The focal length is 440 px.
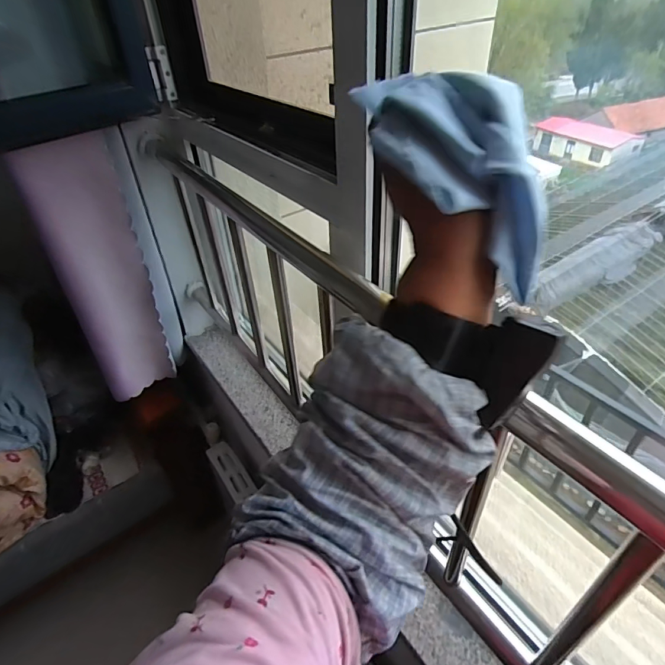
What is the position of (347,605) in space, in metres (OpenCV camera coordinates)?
(0.008, 0.146, 0.239)

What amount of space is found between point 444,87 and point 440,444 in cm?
21.7

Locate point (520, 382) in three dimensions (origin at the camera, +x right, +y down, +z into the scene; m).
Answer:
(0.109, 0.029, 0.258)

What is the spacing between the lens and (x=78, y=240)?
0.812 meters

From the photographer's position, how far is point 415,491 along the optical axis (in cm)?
26.2

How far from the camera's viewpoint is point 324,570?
0.782 feet

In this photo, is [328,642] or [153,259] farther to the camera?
[153,259]

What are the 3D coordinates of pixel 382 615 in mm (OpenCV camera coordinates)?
(26, 150, 237)

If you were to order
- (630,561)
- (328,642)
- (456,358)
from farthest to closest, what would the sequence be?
1. (630,561)
2. (456,358)
3. (328,642)

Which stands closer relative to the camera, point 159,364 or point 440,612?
point 440,612

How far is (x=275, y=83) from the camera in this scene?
24.68 inches

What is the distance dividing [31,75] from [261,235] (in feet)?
2.803

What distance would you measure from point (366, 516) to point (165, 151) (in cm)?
85.4

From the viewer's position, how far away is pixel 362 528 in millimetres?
246

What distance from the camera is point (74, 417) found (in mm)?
1106

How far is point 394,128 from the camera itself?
27.1 centimetres

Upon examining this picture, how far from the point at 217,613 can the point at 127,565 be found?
1299 millimetres

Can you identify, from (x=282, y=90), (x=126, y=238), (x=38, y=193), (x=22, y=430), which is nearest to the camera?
(x=282, y=90)

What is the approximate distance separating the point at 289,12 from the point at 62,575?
135.6cm

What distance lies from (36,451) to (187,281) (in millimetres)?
535

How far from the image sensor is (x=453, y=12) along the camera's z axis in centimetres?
192.1

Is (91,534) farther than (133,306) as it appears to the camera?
Yes

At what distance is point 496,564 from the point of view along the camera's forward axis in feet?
2.392
